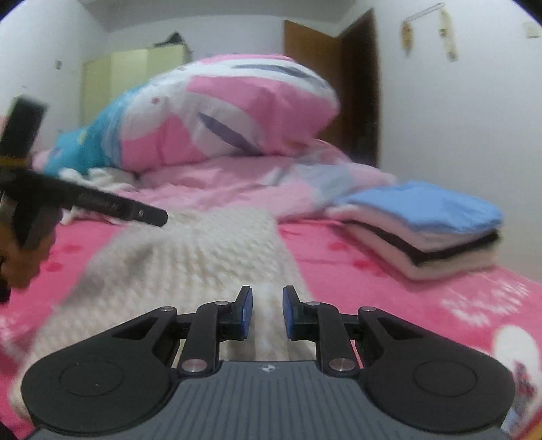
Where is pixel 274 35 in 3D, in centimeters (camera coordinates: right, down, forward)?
(5.0, -207.4, 205.3)

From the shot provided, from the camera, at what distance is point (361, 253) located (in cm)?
41.8

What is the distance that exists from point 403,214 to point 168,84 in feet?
2.221

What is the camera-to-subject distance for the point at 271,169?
65.9 centimetres

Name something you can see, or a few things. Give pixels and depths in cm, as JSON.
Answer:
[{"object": "pink bed", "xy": [389, 291], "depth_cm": 29.7}]

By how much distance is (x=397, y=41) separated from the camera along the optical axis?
1.291 meters

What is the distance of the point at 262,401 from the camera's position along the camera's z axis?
45 mm

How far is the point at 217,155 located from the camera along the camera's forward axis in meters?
0.670

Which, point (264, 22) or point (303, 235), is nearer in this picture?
point (303, 235)

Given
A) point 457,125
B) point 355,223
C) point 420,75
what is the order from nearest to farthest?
point 355,223 → point 457,125 → point 420,75

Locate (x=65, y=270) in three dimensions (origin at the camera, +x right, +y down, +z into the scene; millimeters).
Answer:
(-360, 64, 339)

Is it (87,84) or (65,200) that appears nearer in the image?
(65,200)

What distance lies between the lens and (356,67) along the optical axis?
1.977 m

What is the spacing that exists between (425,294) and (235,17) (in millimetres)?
2912

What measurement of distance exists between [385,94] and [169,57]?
1.831 metres

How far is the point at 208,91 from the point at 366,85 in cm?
192.3

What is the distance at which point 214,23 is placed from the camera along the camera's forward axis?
6.279ft

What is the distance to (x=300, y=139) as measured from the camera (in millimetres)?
726
